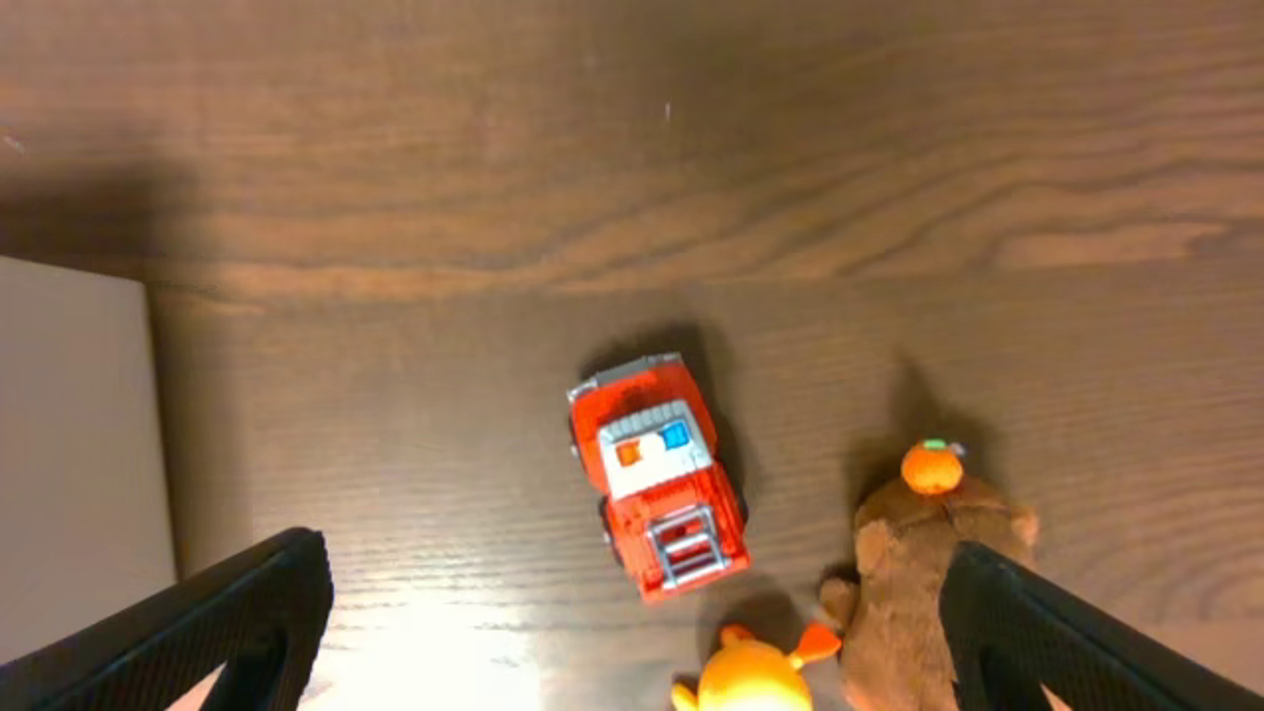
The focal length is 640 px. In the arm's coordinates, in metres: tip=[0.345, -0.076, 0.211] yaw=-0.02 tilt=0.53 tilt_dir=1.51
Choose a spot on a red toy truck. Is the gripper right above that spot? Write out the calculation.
Red toy truck: at (642, 427)
Spot straight below the gripper: (619, 483)
Offset right in the image ≈ 0.010 m
Offset up in the image ≈ 0.021 m
Image right, in the arm's axes = (cos(yaw), sin(yaw)) = (cos(-0.02), sin(-0.02)) = (1.000, -0.020)
Image up, in the arm's axes = (-sin(yaw), cos(yaw)) = (0.020, 1.000)
Move = offset right × image right + offset up × image up = 0.010 × (1.000, -0.020) + 0.021 × (0.020, 1.000) = (0.010, 0.021) m
New position = tip + move = (0.345, -0.076) + (0.010, 0.021) = (0.355, -0.055) m
Length of the move = √(0.010² + 0.021²) = 0.023 m
Lined up (within 0.02 m)? 0.023 ≥ 0.02, so no
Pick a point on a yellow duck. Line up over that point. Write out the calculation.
Yellow duck: at (753, 680)
Spot straight below the gripper: (619, 483)
Offset right in the image ≈ 0.060 m
Offset up in the image ≈ -0.089 m
Image right, in the arm's axes = (cos(yaw), sin(yaw)) = (cos(-0.02), sin(-0.02)) = (1.000, -0.020)
Image up, in the arm's axes = (-sin(yaw), cos(yaw)) = (0.020, 1.000)
Move = offset right × image right + offset up × image up = 0.060 × (1.000, -0.020) + (-0.089) × (0.020, 1.000) = (0.058, -0.090) m
New position = tip + move = (0.345, -0.076) + (0.058, -0.090) = (0.403, -0.166) m
Length of the move = √(0.058² + (-0.090)²) = 0.107 m
Lined up before moving (within 0.02 m)? 0.107 ≥ 0.02, so no
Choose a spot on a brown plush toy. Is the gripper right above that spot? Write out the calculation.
Brown plush toy: at (937, 506)
Spot straight below the gripper: (619, 483)
Offset right in the image ≈ 0.134 m
Offset up in the image ≈ -0.012 m
Image right, in the arm's axes = (cos(yaw), sin(yaw)) = (cos(-0.02), sin(-0.02)) = (1.000, -0.020)
Image up, in the arm's axes = (-sin(yaw), cos(yaw)) = (0.020, 1.000)
Move = offset right × image right + offset up × image up = 0.134 × (1.000, -0.020) + (-0.012) × (0.020, 1.000) = (0.134, -0.015) m
New position = tip + move = (0.345, -0.076) + (0.134, -0.015) = (0.479, -0.091) m
Length of the move = √(0.134² + (-0.015)²) = 0.135 m
Lined up (within 0.02 m)? 0.135 ≥ 0.02, so no
